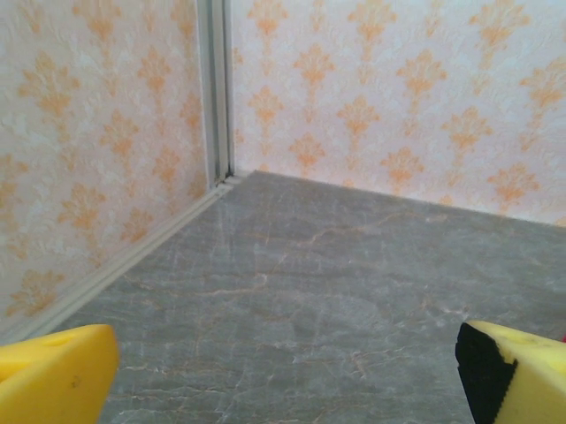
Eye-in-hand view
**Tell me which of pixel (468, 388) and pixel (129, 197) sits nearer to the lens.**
Pixel (468, 388).

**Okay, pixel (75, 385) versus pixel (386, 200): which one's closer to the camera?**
Pixel (75, 385).

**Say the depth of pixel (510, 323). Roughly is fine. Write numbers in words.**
Twenty-eight centimetres.

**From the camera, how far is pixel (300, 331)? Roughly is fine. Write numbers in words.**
Twenty-seven centimetres.

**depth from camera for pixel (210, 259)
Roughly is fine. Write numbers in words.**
Thirty-five centimetres.

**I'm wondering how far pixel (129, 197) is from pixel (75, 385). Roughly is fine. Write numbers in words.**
Thirty-eight centimetres.

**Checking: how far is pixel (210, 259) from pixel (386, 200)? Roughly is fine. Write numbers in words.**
Twenty-six centimetres.

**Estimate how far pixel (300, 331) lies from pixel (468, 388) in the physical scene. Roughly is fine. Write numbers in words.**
Nineteen centimetres.

